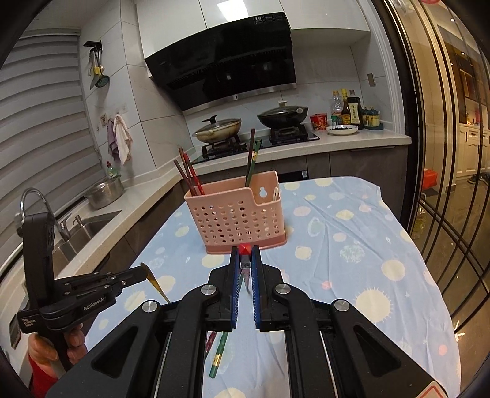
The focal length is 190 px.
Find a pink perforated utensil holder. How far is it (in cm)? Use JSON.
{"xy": [236, 220], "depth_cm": 37.1}
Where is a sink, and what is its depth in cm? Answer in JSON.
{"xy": [89, 228], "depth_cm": 74.7}
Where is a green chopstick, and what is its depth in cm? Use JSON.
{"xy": [219, 352], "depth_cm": 21.1}
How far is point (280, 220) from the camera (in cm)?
37.5
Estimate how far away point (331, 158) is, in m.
0.856
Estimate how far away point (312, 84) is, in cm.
114.8
